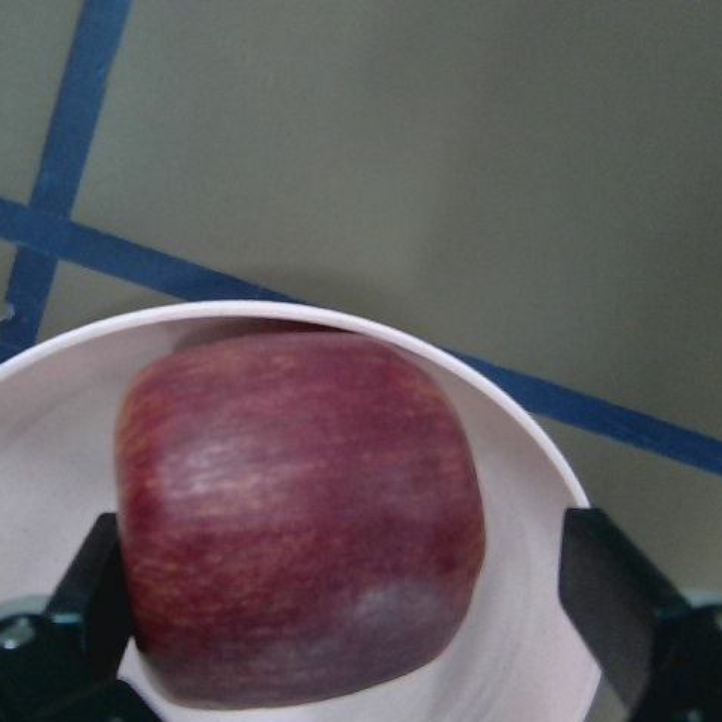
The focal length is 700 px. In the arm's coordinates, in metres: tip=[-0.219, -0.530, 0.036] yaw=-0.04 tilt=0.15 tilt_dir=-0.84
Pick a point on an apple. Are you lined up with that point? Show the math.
Apple: at (303, 527)
Going straight down, the gripper lands at: (347, 528)
Offset right in the image ≈ -0.013 m
Offset up in the image ≈ 0.022 m
Image right, in the arm's axes = (cos(yaw), sin(yaw)) = (cos(-0.04), sin(-0.04)) = (0.999, -0.040)
Image up, in the arm's axes = (-sin(yaw), cos(yaw)) = (0.040, 0.999)
Move = offset right × image right + offset up × image up = -0.013 × (0.999, -0.040) + 0.022 × (0.040, 0.999) = (-0.012, 0.022) m
New position = tip + move = (-0.219, -0.530) + (-0.012, 0.022) = (-0.231, -0.508) m
Length of the move = √((-0.012)² + 0.022²) = 0.025 m
Lined up (within 0.02 m)? 0.025 ≥ 0.02, so no
